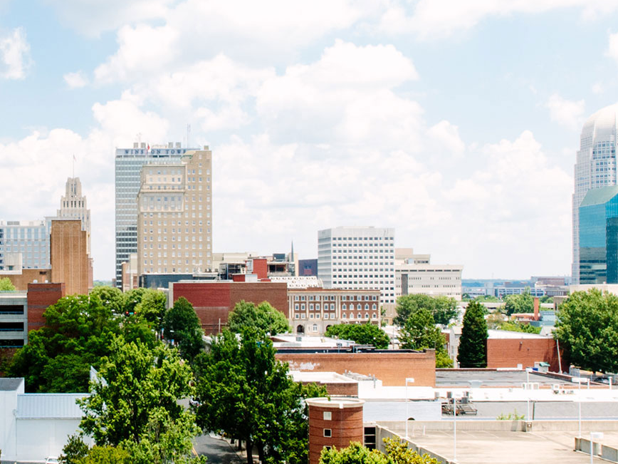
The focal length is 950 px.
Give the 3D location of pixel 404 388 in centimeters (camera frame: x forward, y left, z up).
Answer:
(7969, -721, -1250)

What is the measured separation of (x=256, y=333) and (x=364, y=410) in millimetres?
8750

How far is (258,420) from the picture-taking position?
207 ft

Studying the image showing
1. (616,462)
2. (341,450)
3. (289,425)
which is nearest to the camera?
(341,450)

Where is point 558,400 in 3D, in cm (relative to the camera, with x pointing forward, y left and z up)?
(7363, -1725, -1209)

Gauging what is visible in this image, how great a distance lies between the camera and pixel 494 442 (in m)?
55.2

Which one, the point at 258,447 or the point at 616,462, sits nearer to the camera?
the point at 616,462

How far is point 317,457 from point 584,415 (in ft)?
85.0

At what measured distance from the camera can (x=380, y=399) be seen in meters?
68.8

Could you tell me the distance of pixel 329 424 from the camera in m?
53.0

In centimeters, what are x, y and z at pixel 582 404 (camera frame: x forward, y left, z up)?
(7271, -1861, -1213)

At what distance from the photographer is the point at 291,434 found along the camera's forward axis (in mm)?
62909

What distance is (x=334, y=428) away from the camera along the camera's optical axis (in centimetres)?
5286

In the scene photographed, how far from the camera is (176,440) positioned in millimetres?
53589

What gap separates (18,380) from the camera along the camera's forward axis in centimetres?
7307

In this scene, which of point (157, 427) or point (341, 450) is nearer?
point (341, 450)

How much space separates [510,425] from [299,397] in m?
13.1

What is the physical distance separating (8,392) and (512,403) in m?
36.2

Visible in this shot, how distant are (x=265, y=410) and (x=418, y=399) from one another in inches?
502

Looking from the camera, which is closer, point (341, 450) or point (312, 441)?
point (341, 450)

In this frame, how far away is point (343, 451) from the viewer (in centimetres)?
4201

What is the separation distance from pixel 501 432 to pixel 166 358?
20.4 m

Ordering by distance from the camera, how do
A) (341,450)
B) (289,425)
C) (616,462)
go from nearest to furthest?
(341,450), (616,462), (289,425)
